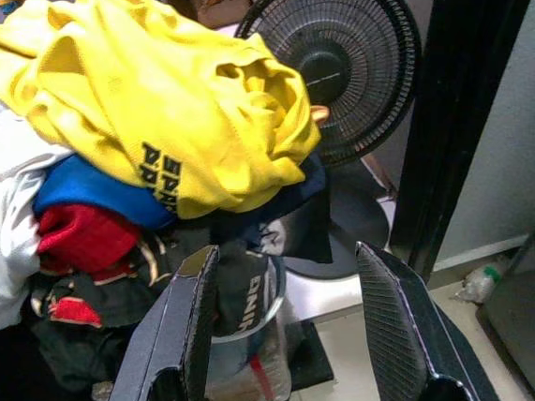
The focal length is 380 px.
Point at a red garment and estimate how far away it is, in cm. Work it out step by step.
Pixel: (86, 238)
Edge pixels: (39, 234), (136, 242)
Apparent size = √((136 - 39)² + (242 - 234)²) = 97 px
Real size ≈ 7.5 cm
Distance from the camera = focal length · real size / apparent size = 380 · 7.5 / 97 = 29.4 cm
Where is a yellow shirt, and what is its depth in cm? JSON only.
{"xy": [185, 110], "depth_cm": 29.9}
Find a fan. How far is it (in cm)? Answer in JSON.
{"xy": [350, 39], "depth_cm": 64.3}
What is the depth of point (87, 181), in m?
0.28
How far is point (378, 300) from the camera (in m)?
0.09
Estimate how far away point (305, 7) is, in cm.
62.4
